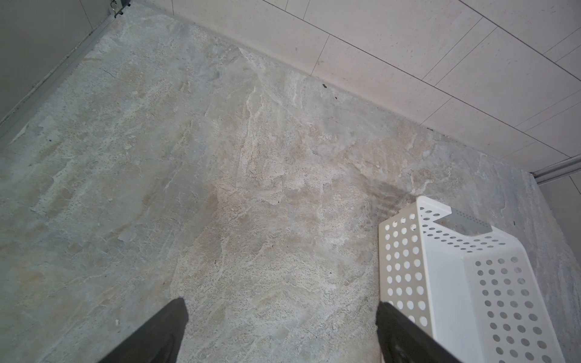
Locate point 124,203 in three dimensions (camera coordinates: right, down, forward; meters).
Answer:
(-0.180, 0.019, 0.227)

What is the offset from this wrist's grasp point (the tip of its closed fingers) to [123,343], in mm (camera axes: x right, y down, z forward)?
(-52, -3, -30)

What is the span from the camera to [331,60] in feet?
1.40

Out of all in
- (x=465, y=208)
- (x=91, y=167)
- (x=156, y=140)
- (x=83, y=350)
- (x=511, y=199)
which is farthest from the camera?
(x=511, y=199)

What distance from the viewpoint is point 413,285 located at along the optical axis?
244mm

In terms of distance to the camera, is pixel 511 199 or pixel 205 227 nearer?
pixel 205 227

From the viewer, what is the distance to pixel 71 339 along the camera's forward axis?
0.17 m

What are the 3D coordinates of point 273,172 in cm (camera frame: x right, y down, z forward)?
(-1.9, -1.7, 30.5)

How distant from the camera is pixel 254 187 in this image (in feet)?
0.94

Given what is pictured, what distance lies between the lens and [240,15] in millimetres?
382

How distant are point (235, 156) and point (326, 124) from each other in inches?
7.40

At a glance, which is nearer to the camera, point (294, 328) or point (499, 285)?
point (294, 328)

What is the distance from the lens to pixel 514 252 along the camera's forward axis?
12.20 inches

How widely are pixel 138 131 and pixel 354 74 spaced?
1.378 feet

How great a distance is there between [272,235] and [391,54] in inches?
16.16

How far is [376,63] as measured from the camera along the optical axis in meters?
0.43

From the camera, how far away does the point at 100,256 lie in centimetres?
20.1

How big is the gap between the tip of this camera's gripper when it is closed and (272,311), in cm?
16.1

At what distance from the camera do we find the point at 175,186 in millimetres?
252

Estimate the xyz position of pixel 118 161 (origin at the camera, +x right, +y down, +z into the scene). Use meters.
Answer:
(-0.200, -0.027, 0.243)

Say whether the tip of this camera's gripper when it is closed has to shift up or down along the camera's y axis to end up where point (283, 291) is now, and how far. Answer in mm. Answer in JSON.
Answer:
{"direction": "down", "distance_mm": 69}

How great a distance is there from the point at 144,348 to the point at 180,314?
0.071 feet

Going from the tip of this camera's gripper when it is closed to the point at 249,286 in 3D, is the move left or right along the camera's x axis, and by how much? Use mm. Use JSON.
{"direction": "left", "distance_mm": 42}

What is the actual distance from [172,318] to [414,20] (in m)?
0.51

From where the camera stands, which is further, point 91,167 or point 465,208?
point 465,208

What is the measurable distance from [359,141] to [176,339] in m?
0.39

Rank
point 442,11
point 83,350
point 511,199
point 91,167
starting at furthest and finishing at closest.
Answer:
point 511,199, point 442,11, point 91,167, point 83,350
